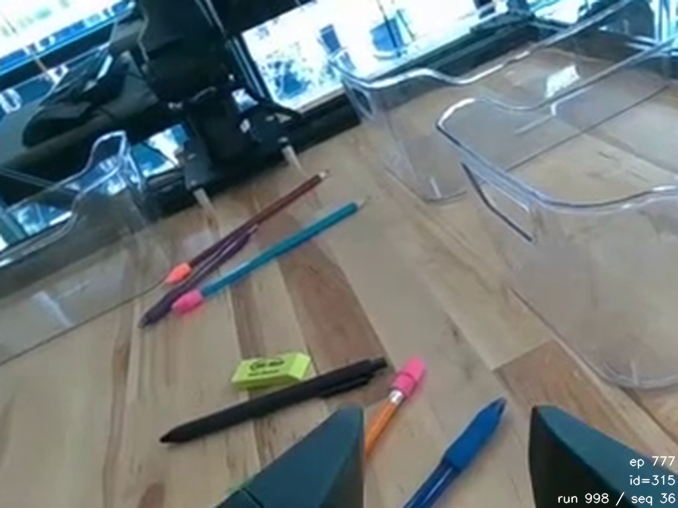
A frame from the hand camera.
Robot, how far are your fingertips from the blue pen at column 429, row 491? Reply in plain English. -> Distance from the fingertips to the blue pen at column 429, row 491: 18.3 cm.
